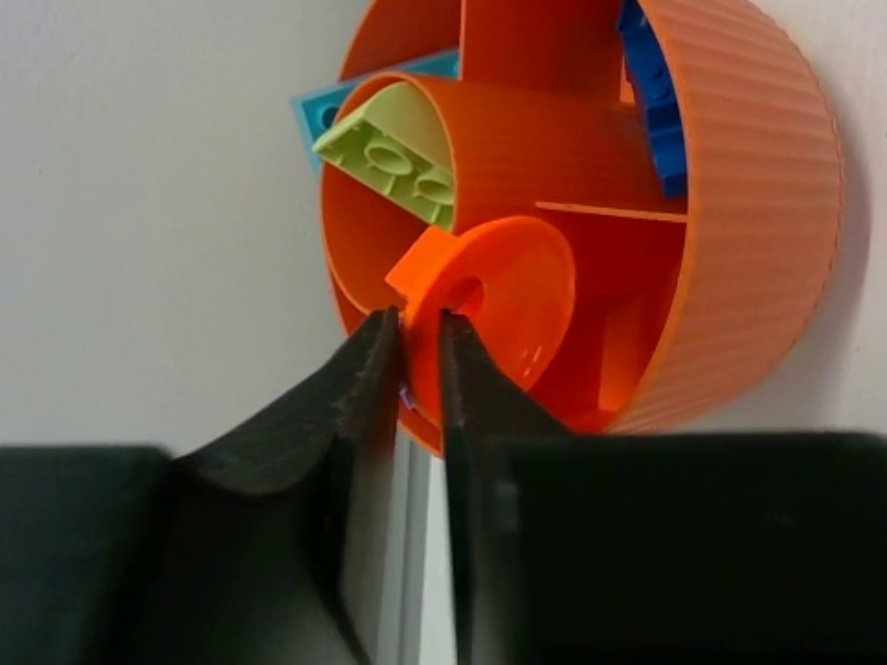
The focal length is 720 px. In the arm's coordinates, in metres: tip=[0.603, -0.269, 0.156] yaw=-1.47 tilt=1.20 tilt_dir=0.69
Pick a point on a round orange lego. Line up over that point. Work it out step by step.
Round orange lego: at (498, 294)
Where the gripper would land: (513, 325)
Error right in the picture ~ 0.007 m (measured parallel to the ground, though from here the point appears left of the landing spot)
Error up in the picture ~ 0.007 m
Picture right, in the arm's axes = (cos(yaw), sin(yaw)) = (cos(-1.47), sin(-1.47)) = (0.101, -0.995)
Picture up, in the arm's axes = (-sin(yaw), cos(yaw)) = (0.995, 0.101)
Move = error right * picture right + error up * picture up = 0.007 * (0.101, -0.995) + 0.007 * (0.995, 0.101) = (0.008, -0.006) m
New position = tip + move = (0.603, -0.269) + (0.008, -0.006) = (0.611, -0.275) m
Length of the move = sqrt(0.008**2 + (-0.006)**2) = 0.010 m
Lined up already (within 0.02 m)? 0.010 < 0.02, so yes
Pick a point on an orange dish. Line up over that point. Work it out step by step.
Orange dish: at (746, 169)
Where the gripper would land: (513, 325)
Error right in the picture ~ 0.040 m
Error up in the picture ~ 0.033 m
Picture right, in the arm's axes = (cos(yaw), sin(yaw)) = (cos(-1.47), sin(-1.47)) = (0.101, -0.995)
Picture up, in the arm's axes = (-sin(yaw), cos(yaw)) = (0.995, 0.101)
Move = error right * picture right + error up * picture up = 0.040 * (0.101, -0.995) + 0.033 * (0.995, 0.101) = (0.037, -0.036) m
New position = tip + move = (0.603, -0.269) + (0.037, -0.036) = (0.640, -0.305) m
Length of the move = sqrt(0.037**2 + (-0.036)**2) = 0.052 m
Lined up already (within 0.02 m)? 0.052 >= 0.02, so no
